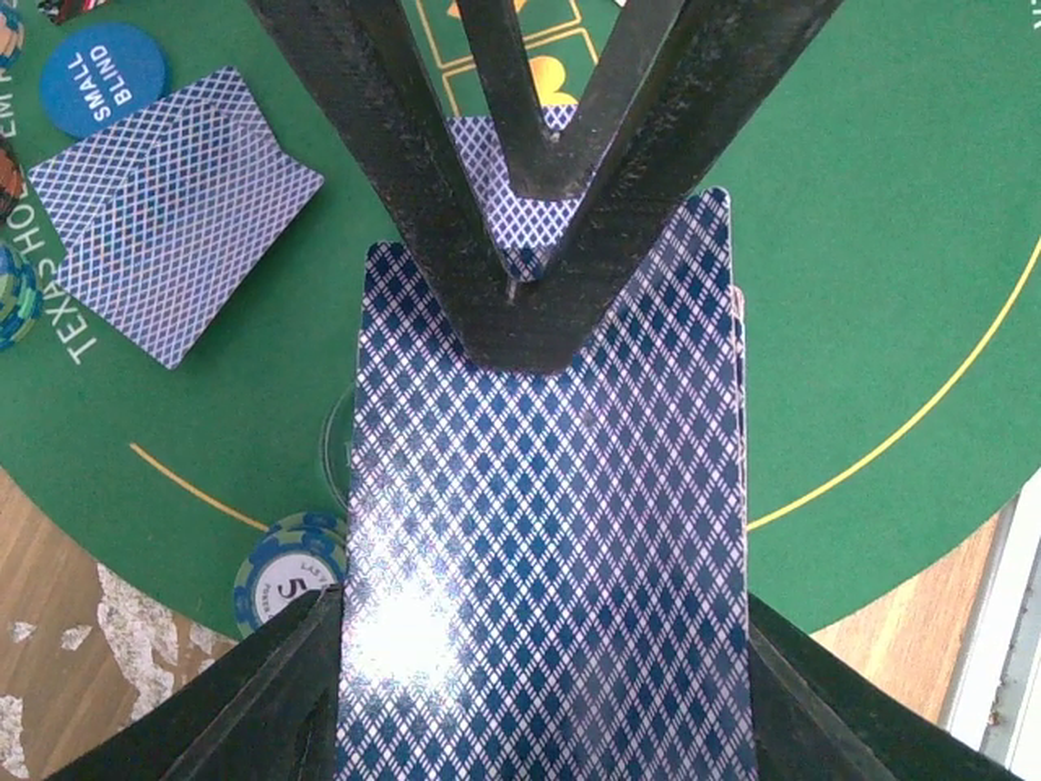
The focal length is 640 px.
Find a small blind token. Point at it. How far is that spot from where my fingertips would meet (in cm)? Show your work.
Where the fingertips would meet: at (523, 626), depth: about 9.5 cm
Small blind token: at (106, 72), depth: about 23.7 cm
Ahead = object depth - fingertip depth = 23.7 - 9.5 = 14.2 cm
Right of the fingertips: about -15.5 cm
Down from the fingertips: about -15.6 cm
Straight-line distance = sqrt(ahead^2 + right^2 + down^2) = sqrt(14.2^2 + (-15.5)^2 + (-15.6)^2) = 26.2 cm
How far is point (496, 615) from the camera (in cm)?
8.4
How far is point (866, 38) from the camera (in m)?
0.226
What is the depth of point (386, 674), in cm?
8.4
